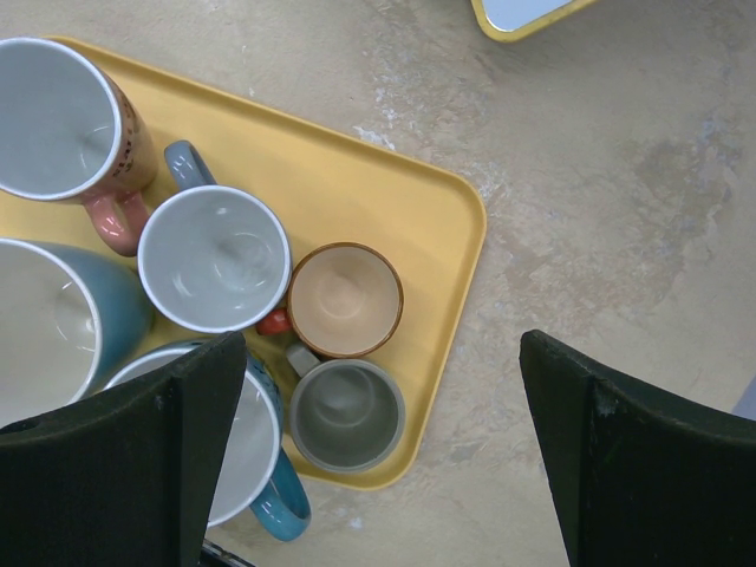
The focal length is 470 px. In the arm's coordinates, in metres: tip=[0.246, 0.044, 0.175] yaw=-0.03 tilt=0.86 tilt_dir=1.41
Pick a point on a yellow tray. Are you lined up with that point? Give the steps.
Yellow tray: at (354, 189)
Spot straight below the gripper: (349, 303)
Offset right in the image ≈ 0.005 m
Offset up in the image ≈ 0.075 m
Image right, in the arm's axes = (cos(yaw), sin(yaw)) = (cos(-0.03), sin(-0.03)) = (1.000, -0.030)
Image up, in the arm's axes = (-sin(yaw), cos(yaw)) = (0.030, 1.000)
Move = offset right × image right + offset up × image up = 0.005 × (1.000, -0.030) + 0.075 × (0.030, 1.000) = (0.007, 0.075) m
Target = tip + move = (0.246, 0.044) + (0.007, 0.075) = (0.253, 0.119) m
Distance to move = √(0.007² + 0.075²) = 0.075 m
Lined up (within 0.02 m)? 0.075 ≥ 0.02, so no
